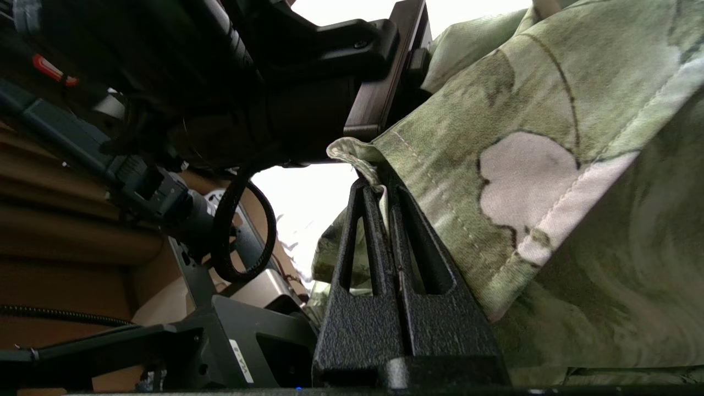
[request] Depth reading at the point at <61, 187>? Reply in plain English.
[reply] The camera is 139 cm from the point at <61, 187>.
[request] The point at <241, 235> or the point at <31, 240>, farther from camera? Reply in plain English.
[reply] The point at <31, 240>, I'd say.
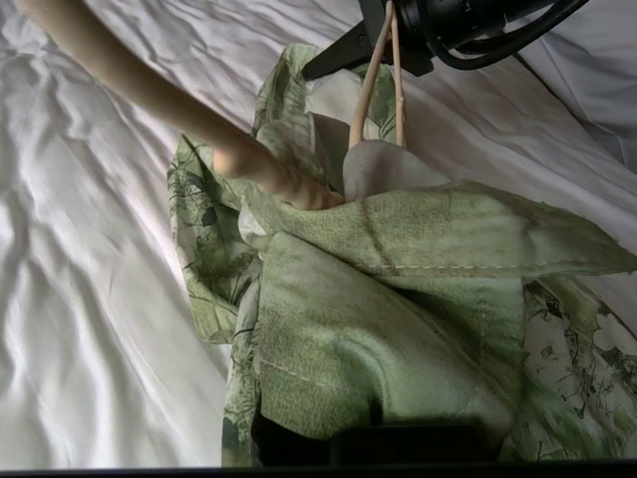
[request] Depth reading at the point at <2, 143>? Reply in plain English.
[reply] The camera is 37 cm from the point at <2, 143>.
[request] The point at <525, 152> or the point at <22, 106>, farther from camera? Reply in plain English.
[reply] The point at <525, 152>, I'd say.
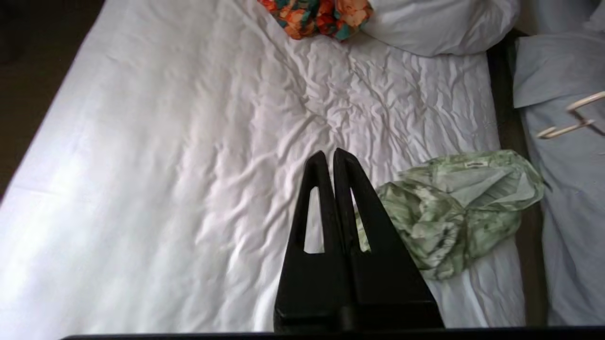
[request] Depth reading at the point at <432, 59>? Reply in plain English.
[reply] The camera is 101 cm from the point at <432, 59>.
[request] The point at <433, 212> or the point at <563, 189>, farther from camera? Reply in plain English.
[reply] The point at <563, 189>, I'd say.
